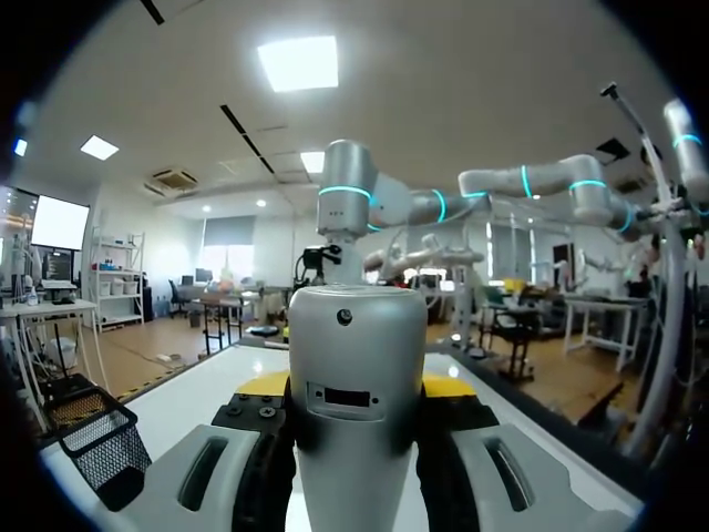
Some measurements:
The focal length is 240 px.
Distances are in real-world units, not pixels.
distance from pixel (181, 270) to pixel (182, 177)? Around 248 centimetres
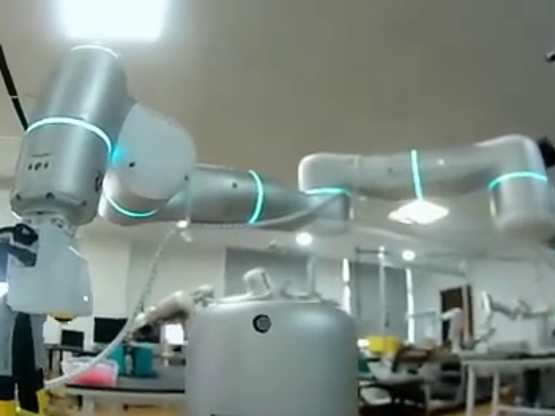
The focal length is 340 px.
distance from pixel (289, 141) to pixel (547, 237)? Around 260 centimetres
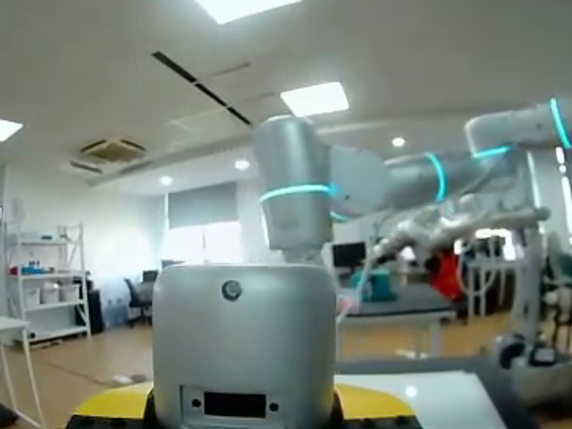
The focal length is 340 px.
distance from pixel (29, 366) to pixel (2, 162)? Around 360 centimetres
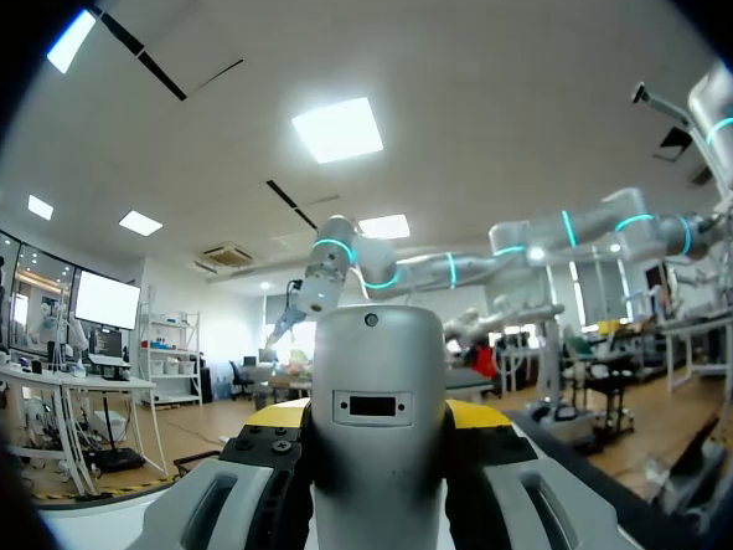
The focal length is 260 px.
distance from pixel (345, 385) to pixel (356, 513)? Around 5 centimetres
